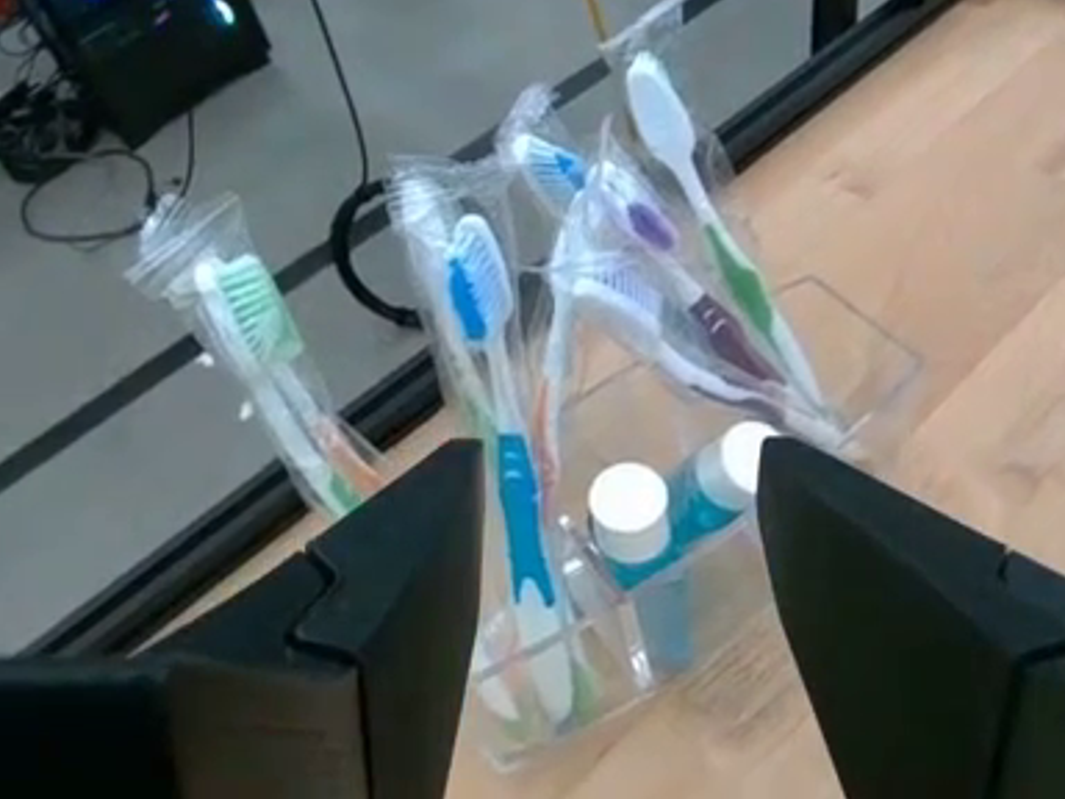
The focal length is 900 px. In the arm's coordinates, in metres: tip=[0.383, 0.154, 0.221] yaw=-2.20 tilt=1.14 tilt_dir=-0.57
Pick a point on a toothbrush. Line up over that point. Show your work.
Toothbrush: at (481, 289)
Going straight down, the gripper lands: below the image
Error right in the image ≈ -0.031 m
Error up in the image ≈ 0.090 m
Image right, in the arm's axes = (cos(yaw), sin(yaw)) = (cos(-2.20), sin(-2.20)) = (-0.589, -0.808)
Image up, in the arm's axes = (-sin(yaw), cos(yaw)) = (0.808, -0.589)
Move = error right * image right + error up * image up = -0.031 * (-0.589, -0.808) + 0.090 * (0.808, -0.589) = (0.091, -0.028) m
Target = tip + move = (0.383, 0.154) + (0.091, -0.028) = (0.474, 0.126) m
Length of the move = sqrt(0.091^2 + (-0.028)^2) = 0.095 m
Lined up already (within 0.02 m)? 0.095 >= 0.02, so no
